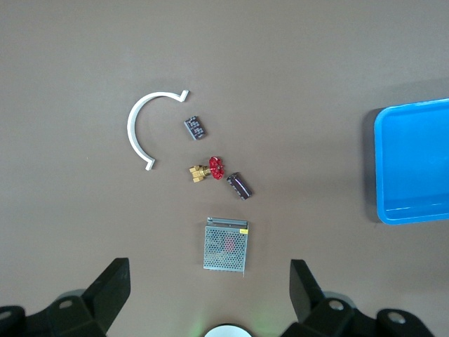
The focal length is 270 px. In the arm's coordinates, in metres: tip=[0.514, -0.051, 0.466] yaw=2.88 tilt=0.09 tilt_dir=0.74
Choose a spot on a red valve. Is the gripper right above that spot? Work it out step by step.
Red valve: pixel (215, 166)
Going straight down, the gripper lands at: (232, 164)
Gap right in the image: about -0.034 m
Gap up in the image: about 0.001 m
Image right, in the arm's axes = (cos(yaw), sin(yaw)) = (cos(2.88), sin(2.88)) = (-0.966, 0.259)
Image up, in the arm's axes = (-sin(yaw), cos(yaw)) = (-0.259, -0.966)
Move = gap right * image right + gap up * image up = -0.034 * (-0.966, 0.259) + 0.001 * (-0.259, -0.966) = (0.033, -0.010) m
Goal = tip + move = (0.514, -0.051) + (0.033, -0.010) = (0.547, -0.061) m
Distance to move = sqrt(0.033^2 + (-0.010)^2) = 0.034 m
Lined up (within 0.02 m)? 0.034 >= 0.02, so no
